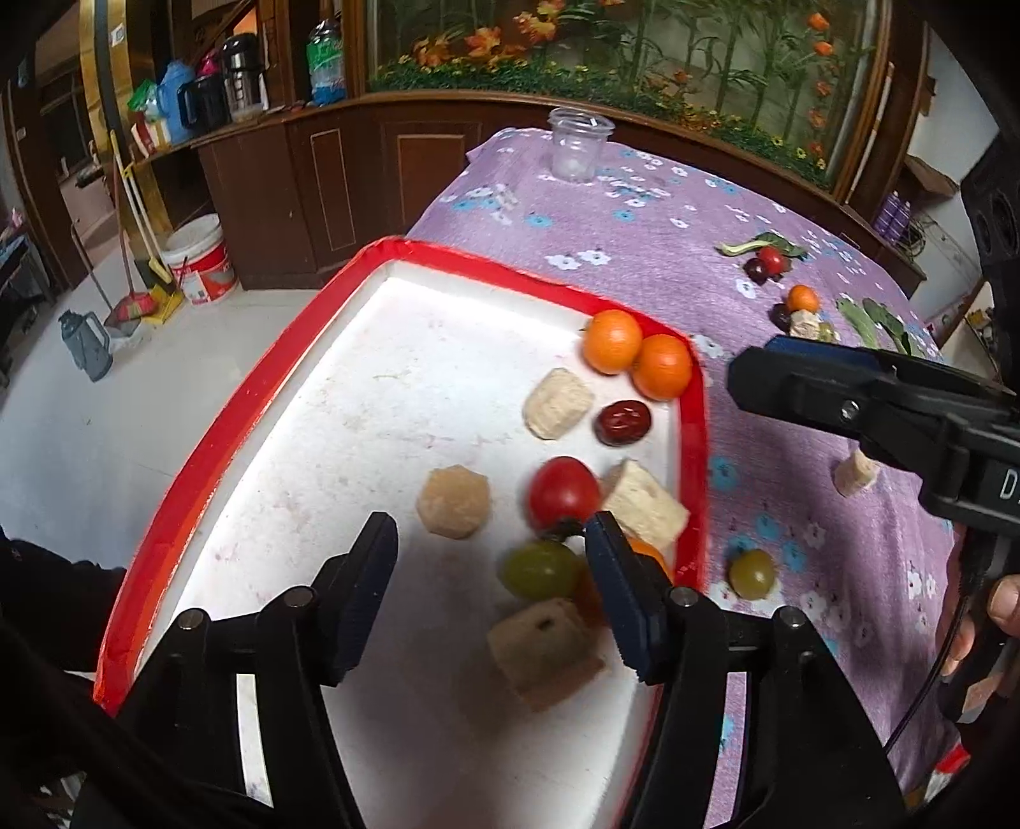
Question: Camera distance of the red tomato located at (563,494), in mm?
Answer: 141 mm

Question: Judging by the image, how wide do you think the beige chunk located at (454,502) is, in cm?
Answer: 2.7 cm

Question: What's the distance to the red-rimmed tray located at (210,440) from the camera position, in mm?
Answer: 133 mm

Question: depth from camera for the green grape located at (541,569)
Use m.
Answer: 0.129 m

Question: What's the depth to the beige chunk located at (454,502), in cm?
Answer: 14.2 cm

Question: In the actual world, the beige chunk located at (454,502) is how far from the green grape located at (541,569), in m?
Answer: 0.040 m

